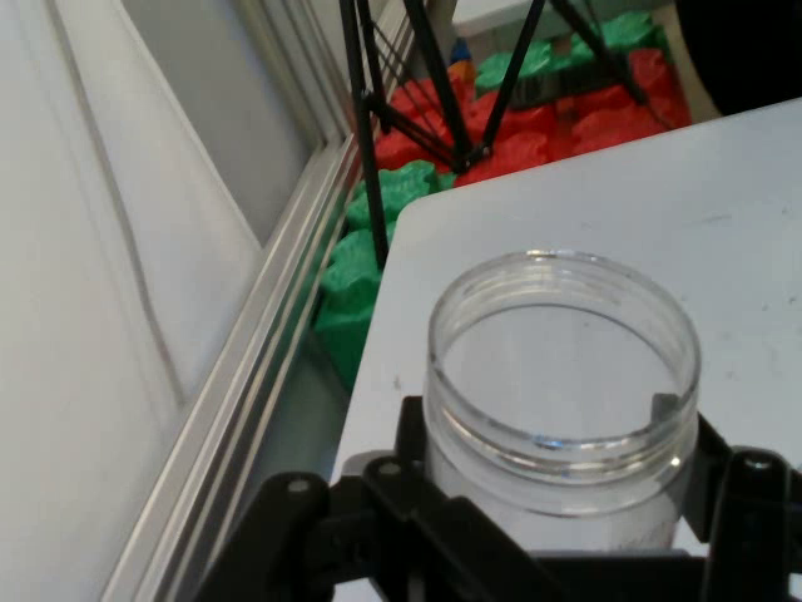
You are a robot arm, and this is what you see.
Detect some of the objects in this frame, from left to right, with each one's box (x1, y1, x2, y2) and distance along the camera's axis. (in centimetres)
white curtain: [0, 0, 259, 599], 69.0 cm
green plastic block: [315, 300, 373, 390], 86.0 cm
green plastic block: [321, 223, 395, 312], 84.6 cm
black metal tripod: [340, 0, 648, 268], 99.0 cm
green plastic block: [346, 179, 432, 230], 96.3 cm
green plastic block: [353, 159, 439, 198], 99.9 cm
red plastic block: [375, 110, 452, 173], 107.0 cm
red plastic block: [391, 73, 472, 118], 116.2 cm
green plastic block: [439, 172, 457, 191], 99.6 cm
red plastic block: [454, 132, 550, 187], 93.8 cm
red plastic block: [466, 92, 556, 142], 99.4 cm
green plastic block: [475, 40, 554, 97], 117.6 cm
green plastic block: [548, 54, 591, 71], 111.5 cm
green plastic block: [571, 11, 659, 61], 109.9 cm
red plastic block: [573, 99, 670, 154], 90.4 cm
red plastic block: [629, 49, 677, 98], 97.6 cm

